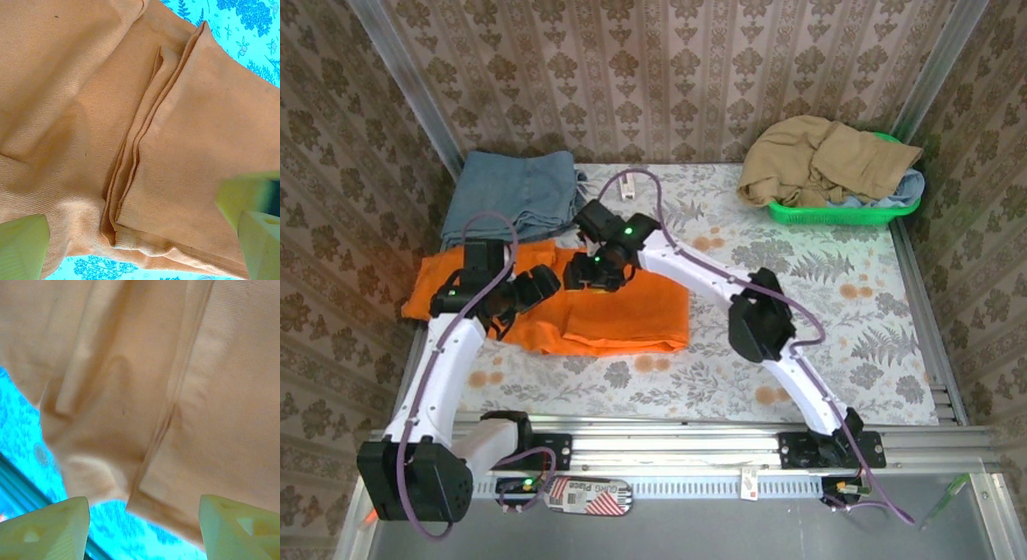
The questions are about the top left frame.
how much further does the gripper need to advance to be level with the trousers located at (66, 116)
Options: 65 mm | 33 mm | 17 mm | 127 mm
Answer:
127 mm
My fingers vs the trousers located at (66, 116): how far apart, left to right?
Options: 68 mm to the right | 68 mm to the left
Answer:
68 mm to the left
